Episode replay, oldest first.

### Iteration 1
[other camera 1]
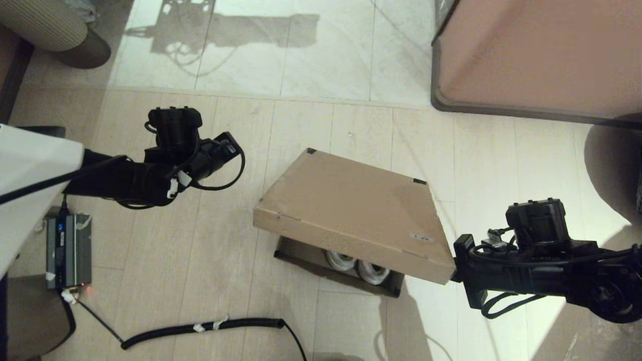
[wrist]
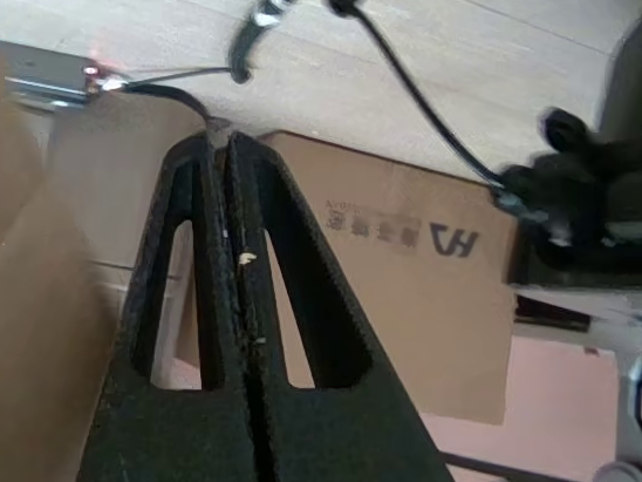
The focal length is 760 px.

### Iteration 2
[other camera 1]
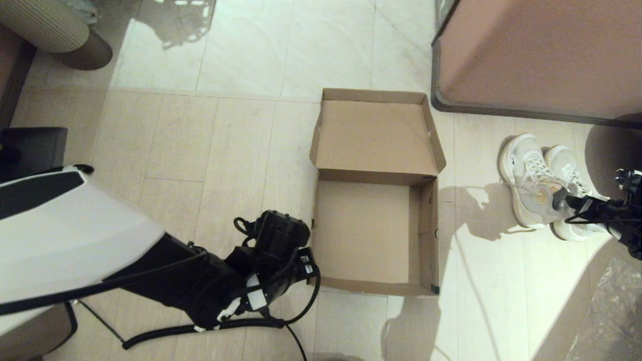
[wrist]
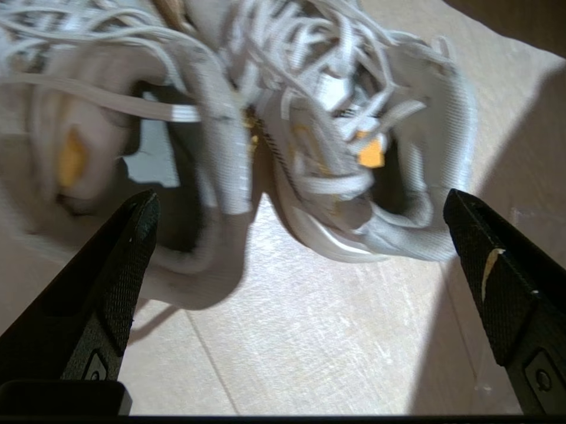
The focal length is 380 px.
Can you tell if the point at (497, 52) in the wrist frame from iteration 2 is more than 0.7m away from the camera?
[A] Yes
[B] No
B

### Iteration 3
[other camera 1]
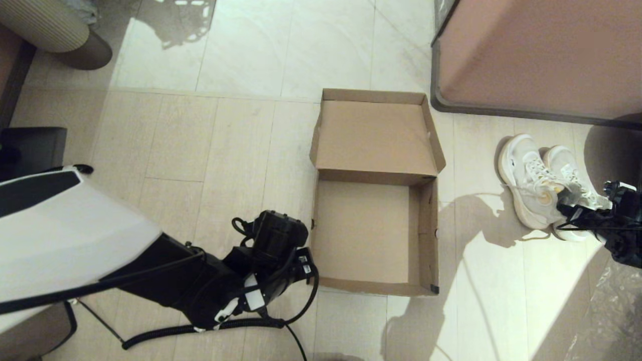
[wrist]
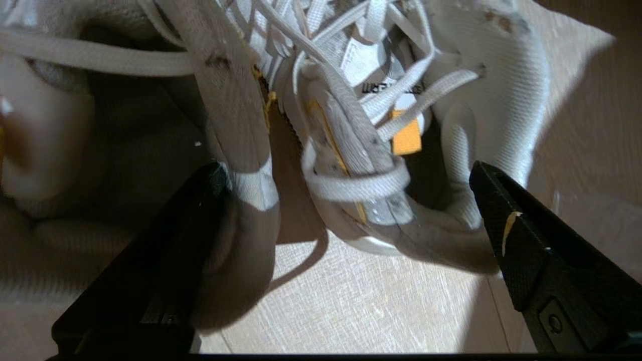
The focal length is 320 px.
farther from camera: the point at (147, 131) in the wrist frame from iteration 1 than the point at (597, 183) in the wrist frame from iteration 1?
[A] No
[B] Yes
B
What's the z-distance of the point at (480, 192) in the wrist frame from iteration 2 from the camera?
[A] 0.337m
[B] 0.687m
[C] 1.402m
A
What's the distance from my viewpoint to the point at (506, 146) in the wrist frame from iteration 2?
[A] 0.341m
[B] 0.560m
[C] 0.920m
A
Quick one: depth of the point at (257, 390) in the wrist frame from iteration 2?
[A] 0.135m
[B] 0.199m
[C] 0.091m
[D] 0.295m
D
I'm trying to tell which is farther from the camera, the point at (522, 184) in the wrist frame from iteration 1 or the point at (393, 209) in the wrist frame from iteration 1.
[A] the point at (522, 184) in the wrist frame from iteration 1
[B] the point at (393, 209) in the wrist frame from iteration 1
B
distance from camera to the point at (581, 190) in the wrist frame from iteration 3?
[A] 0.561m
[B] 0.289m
B
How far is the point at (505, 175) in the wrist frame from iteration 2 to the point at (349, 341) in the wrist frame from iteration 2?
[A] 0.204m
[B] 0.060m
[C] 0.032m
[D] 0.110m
A
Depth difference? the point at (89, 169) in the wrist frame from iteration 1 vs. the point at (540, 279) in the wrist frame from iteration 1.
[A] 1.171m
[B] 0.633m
B
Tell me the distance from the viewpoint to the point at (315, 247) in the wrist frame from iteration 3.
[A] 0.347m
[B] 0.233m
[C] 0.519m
B
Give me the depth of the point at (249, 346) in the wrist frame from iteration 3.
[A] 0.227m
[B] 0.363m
A
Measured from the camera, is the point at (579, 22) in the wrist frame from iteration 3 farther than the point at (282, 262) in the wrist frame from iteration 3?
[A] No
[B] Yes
B
